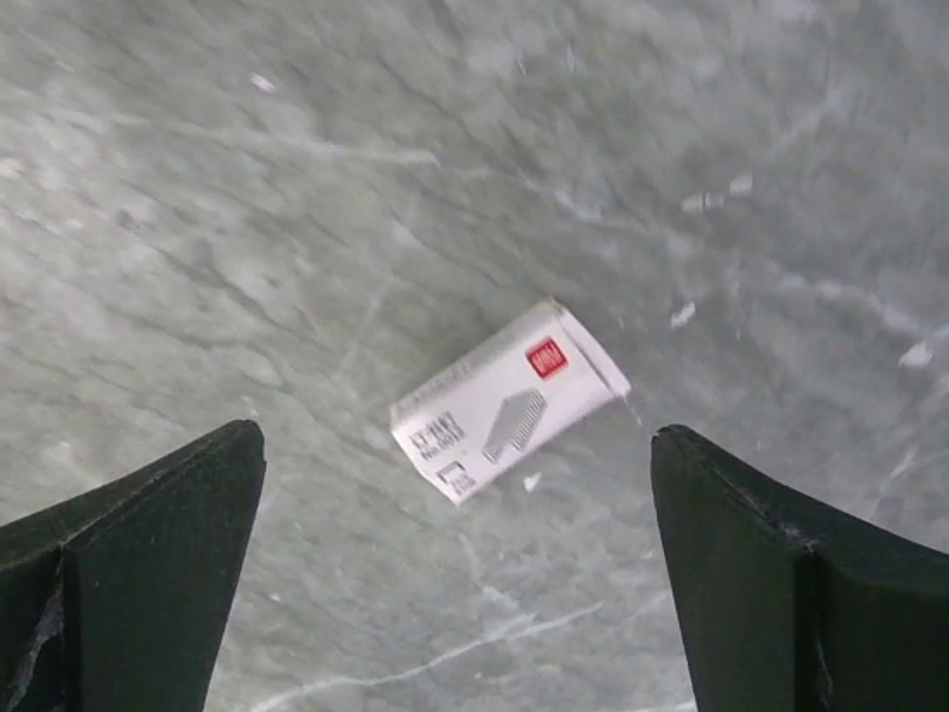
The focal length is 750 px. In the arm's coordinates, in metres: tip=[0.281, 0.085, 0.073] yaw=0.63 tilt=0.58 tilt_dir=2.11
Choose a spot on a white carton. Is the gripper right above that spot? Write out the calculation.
White carton: at (529, 382)
Going straight down, the gripper lands at: (452, 340)
Gap right in the picture ≈ 0.019 m
Gap up in the picture ≈ -0.006 m
Picture right, in the arm's axes = (cos(yaw), sin(yaw)) = (cos(0.63), sin(0.63)) = (0.808, 0.589)
Picture up, in the arm's axes = (-sin(yaw), cos(yaw)) = (-0.589, 0.808)
Move = gap right × picture right + gap up × picture up = 0.019 × (0.808, 0.589) + (-0.006) × (-0.589, 0.808) = (0.019, 0.006) m
New position = tip + move = (0.281, 0.085) + (0.019, 0.006) = (0.300, 0.091) m
Distance to move = √(0.019² + 0.006²) = 0.01992 m
Lined up (within 0.02 m)? 0.01992 < 0.02, so yes
